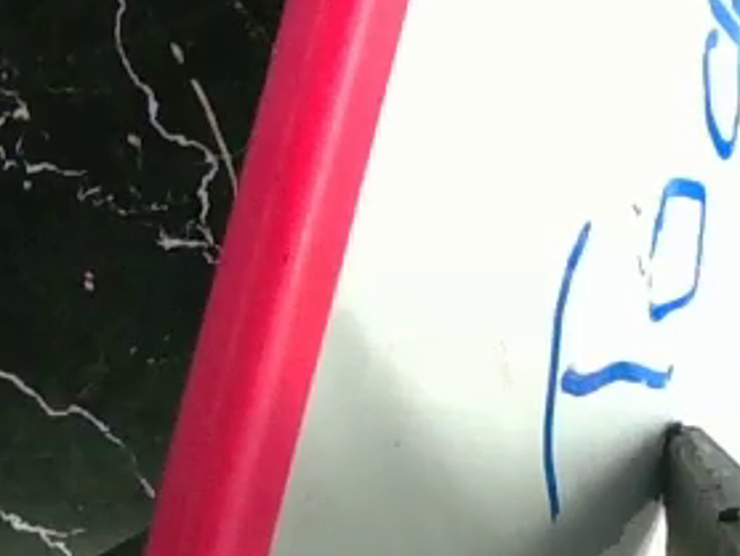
Pixel column 59, row 94 — depth in centimetres? Number only.
20.8
Give me the range from the camera to pixel column 701, row 195. In centimetres, please. Number only.
13.6
How far is pixel column 701, row 195 to pixel column 509, row 376 in centimetres? Number only.
5.2
I want to know how far pixel column 509, row 376 is from the camera. In centimetres, please. Number only.
10.0
What's farther from the viewpoint: pixel column 539, row 536 or pixel column 81, row 267?
pixel column 81, row 267
What depth would a depth sensor at the camera report for pixel column 126, row 530 in centimetres? Number only.
21.5
What's the z-distance of pixel column 142, row 379 from the camera in centimetres? Number only.
21.6
